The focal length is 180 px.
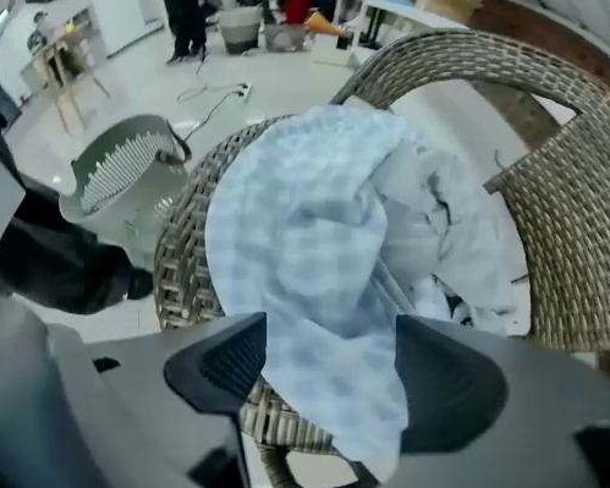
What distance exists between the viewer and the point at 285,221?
0.174 meters

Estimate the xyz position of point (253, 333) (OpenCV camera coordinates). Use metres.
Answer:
(-0.024, 0.041, 0.081)

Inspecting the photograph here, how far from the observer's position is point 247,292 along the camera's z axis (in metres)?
0.146

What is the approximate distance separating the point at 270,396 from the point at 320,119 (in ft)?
0.961

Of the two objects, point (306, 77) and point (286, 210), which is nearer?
point (286, 210)

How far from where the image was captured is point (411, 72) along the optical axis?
6.72 inches

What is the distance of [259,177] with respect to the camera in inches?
7.12

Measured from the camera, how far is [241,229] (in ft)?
0.531

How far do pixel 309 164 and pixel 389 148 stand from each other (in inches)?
3.50

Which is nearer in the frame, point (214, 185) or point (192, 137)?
point (214, 185)

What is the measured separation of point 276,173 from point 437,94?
4.402 feet

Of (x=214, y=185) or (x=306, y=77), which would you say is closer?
(x=214, y=185)

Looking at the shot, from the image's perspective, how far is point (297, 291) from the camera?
0.152 meters

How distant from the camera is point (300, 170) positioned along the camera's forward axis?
19.0 centimetres

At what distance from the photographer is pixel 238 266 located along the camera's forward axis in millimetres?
152

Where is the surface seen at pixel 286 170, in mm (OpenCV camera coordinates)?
(-21, -80, 192)

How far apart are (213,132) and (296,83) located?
2.240ft
